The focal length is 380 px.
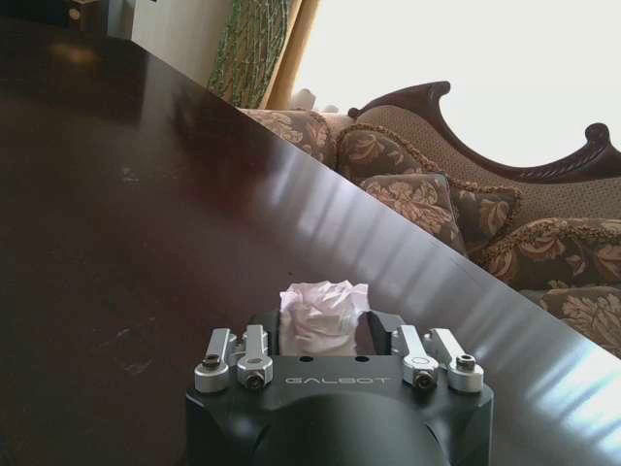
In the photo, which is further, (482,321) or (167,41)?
(167,41)

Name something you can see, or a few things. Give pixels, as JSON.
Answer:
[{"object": "crumpled white paper scrap", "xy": [322, 316]}]

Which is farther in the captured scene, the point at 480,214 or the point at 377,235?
the point at 480,214

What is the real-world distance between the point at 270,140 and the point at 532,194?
4.067ft

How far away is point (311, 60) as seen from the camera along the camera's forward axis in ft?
8.329

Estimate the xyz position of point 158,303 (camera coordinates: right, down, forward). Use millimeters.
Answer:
(-79, 37, 202)

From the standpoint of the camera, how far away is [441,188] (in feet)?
4.304

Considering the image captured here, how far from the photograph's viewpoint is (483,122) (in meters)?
1.550

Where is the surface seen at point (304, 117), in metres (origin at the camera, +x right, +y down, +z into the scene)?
(-0.010, -0.444, 1.442)

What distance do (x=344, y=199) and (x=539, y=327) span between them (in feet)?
0.702

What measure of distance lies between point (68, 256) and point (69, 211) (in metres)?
0.044

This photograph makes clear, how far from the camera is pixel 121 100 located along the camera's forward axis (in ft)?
1.350

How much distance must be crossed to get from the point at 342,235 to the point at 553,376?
19.1cm

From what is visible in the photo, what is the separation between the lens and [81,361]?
0.161m

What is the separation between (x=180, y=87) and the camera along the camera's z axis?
0.522 metres

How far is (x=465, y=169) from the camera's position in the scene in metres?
1.462

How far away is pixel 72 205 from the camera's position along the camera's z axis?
24.1 cm
